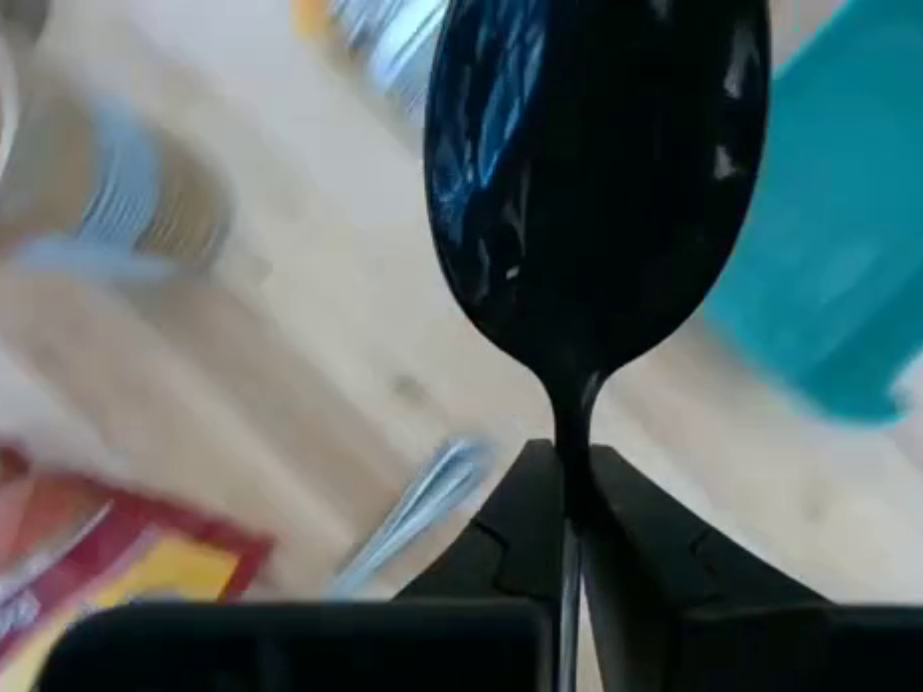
[request] How much should the end effector move right or left, up or down, and forward or back to get to the jar located at column 64, row 170 in meters? Round it. Reply in plain English.
[reply] Move 0.12 m to the left, 0.04 m up and 0.07 m forward.
